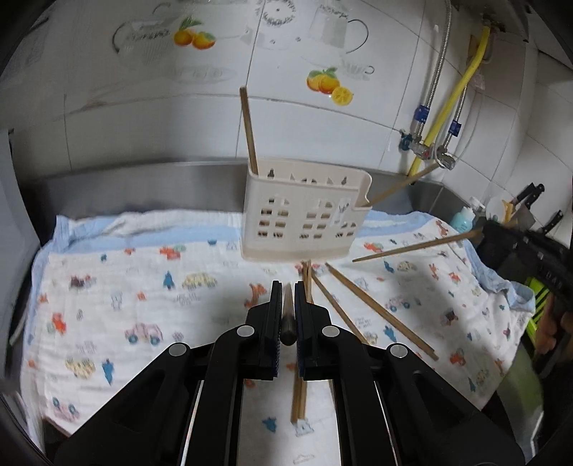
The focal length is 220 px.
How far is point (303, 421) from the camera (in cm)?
17.2
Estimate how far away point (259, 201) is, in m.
0.276
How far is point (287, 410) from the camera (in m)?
0.179
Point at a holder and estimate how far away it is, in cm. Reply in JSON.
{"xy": [304, 222], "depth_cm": 31.2}
